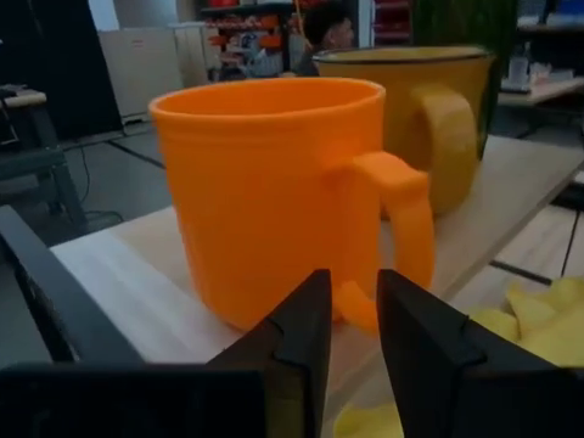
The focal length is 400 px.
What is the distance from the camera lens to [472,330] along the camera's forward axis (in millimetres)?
67

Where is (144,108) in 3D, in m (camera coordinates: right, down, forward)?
(-1.552, -1.164, 4.312)

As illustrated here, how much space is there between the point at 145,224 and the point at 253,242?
16.0cm

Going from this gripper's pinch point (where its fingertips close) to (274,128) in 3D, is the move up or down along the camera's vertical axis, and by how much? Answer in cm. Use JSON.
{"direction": "up", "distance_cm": 4.6}

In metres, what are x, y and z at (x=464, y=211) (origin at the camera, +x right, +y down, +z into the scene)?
(0.111, -0.005, 0.246)

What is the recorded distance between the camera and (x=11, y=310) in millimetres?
1837

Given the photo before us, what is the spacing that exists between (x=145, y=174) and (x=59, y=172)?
2.687ft

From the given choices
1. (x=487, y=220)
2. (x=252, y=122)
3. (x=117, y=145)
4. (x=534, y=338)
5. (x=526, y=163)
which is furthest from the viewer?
(x=117, y=145)

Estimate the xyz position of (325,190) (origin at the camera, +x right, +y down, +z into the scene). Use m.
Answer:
(0.011, -0.009, 0.124)

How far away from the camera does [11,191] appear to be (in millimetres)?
2958

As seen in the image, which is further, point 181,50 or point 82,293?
point 181,50

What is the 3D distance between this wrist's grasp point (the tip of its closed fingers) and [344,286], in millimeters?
33

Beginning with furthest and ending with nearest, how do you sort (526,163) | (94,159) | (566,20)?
(94,159), (566,20), (526,163)

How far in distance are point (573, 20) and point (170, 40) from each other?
3.779 m

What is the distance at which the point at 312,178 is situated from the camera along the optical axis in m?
0.121

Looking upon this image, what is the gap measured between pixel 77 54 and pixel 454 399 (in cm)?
432.2

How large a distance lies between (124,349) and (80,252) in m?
0.147

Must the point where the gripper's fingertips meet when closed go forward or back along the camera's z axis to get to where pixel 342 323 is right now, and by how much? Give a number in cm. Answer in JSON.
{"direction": "forward", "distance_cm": 5.6}

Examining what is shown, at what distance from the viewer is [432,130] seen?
7.76 inches

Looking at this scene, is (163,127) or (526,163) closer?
(163,127)

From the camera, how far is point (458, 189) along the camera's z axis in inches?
8.75

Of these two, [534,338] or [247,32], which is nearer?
[534,338]

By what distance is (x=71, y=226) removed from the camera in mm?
2519

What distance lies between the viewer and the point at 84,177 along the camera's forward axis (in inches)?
130.90

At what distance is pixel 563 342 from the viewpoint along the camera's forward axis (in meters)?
0.283

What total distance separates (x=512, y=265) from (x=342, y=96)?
0.377m

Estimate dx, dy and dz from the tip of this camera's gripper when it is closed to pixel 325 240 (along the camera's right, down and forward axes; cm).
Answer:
(-0.8, -1.3, 2.4)
